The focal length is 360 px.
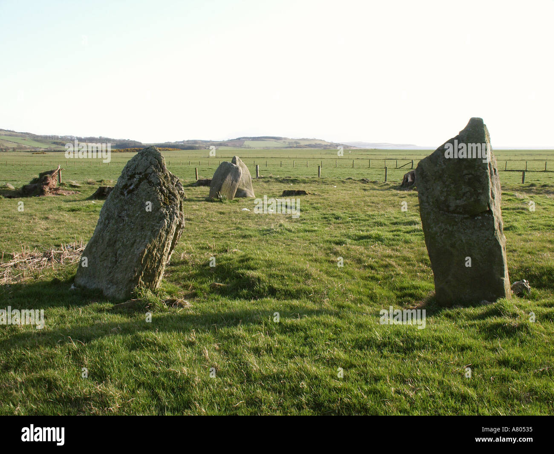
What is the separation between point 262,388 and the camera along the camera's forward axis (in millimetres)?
4340

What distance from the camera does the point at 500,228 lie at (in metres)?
7.15

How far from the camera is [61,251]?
33.4 ft

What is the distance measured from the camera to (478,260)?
6902 millimetres

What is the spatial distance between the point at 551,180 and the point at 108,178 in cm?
4549

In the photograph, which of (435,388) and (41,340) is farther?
(41,340)

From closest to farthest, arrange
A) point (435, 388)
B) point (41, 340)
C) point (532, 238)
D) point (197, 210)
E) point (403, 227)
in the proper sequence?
point (435, 388) → point (41, 340) → point (532, 238) → point (403, 227) → point (197, 210)

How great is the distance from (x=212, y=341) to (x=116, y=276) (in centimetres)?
324

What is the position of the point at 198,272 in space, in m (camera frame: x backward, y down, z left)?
(-9.27, 1.18, 2.04)

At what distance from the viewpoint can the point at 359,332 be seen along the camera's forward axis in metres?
5.76

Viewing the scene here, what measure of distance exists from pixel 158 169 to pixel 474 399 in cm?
731

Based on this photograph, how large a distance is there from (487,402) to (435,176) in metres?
4.46

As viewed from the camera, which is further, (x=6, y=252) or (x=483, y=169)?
(x=6, y=252)

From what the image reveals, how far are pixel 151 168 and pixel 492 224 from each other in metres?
7.24

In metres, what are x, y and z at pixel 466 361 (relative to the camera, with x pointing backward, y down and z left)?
(-4.80, 1.80, -2.54)

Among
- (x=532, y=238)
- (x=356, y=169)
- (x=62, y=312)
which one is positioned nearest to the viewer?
(x=62, y=312)

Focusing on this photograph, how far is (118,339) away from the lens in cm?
545

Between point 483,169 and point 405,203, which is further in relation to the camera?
point 405,203

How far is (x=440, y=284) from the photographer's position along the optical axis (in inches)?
288

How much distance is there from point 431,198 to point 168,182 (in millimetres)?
5753

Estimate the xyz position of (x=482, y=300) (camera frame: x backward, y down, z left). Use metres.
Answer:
(-6.95, 1.42, -3.99)

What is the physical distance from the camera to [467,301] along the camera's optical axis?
7.04 meters

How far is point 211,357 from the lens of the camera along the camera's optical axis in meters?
5.03
